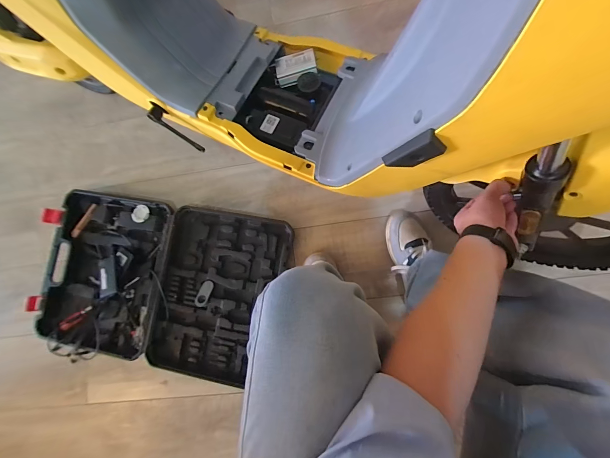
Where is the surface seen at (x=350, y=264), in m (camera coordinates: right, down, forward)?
(0.115, 0.090, 0.775)

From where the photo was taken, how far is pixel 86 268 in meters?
0.787

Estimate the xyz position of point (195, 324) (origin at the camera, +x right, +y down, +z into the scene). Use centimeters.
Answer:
(-27.4, 23.9, 76.2)

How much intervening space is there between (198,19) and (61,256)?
642mm

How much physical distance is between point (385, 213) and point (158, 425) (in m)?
0.784

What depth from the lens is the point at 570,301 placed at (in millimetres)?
328

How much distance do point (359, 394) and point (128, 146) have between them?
0.908 meters

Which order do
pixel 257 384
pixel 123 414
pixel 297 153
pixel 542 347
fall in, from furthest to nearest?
pixel 123 414 > pixel 297 153 > pixel 542 347 > pixel 257 384

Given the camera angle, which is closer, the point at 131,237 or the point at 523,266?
the point at 523,266

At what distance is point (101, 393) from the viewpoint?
30.87 inches

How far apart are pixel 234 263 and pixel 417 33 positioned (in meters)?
0.627

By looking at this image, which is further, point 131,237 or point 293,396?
point 131,237

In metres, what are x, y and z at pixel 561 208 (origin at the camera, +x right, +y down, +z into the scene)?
(0.368, -0.030, 0.436)

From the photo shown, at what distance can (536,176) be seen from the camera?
1.218ft

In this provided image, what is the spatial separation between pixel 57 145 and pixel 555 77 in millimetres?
1119

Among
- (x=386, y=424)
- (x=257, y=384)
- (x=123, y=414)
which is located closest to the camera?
(x=386, y=424)

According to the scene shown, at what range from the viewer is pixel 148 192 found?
828 millimetres

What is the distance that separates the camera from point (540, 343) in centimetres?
31.5

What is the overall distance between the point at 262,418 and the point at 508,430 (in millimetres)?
248

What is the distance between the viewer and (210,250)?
0.791 m

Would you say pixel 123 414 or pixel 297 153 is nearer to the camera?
pixel 297 153

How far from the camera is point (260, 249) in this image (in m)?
0.787

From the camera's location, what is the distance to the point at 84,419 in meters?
0.840
